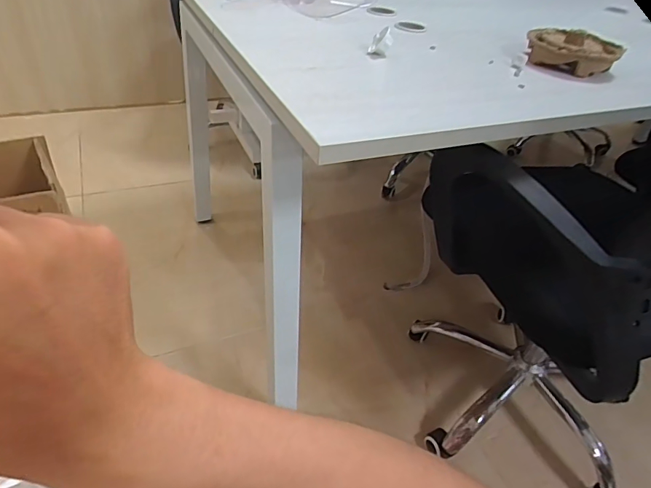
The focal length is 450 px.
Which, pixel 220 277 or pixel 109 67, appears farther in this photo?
pixel 109 67

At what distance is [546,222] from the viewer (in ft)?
1.980

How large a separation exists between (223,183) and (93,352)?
1704mm

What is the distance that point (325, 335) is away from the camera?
124.1 cm

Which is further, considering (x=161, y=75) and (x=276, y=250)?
(x=161, y=75)

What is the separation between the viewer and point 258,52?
2.287 ft

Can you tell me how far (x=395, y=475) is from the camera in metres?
0.241

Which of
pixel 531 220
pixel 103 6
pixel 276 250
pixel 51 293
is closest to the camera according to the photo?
pixel 51 293

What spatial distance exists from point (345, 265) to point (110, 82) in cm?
142.5

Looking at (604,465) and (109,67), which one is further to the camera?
(109,67)

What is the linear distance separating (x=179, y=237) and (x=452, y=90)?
1066 mm

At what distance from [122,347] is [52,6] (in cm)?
205.4

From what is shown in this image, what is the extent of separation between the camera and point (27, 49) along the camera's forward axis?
1.802 meters

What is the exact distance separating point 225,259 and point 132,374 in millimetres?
1355

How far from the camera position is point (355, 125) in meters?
0.540

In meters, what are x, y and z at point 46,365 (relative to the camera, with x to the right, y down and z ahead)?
(-0.095, 0.041, 0.154)

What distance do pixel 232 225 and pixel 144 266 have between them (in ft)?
1.172

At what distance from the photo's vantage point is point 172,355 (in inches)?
44.11

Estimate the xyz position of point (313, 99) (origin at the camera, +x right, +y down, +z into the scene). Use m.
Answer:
(-0.016, -0.191, 0.600)

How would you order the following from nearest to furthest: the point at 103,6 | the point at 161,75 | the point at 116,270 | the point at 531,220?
the point at 116,270
the point at 531,220
the point at 103,6
the point at 161,75

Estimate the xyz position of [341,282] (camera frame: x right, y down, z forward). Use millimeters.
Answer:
(45, 110, 1303)

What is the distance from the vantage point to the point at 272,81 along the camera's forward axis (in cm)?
62.5

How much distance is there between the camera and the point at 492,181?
27.20 inches
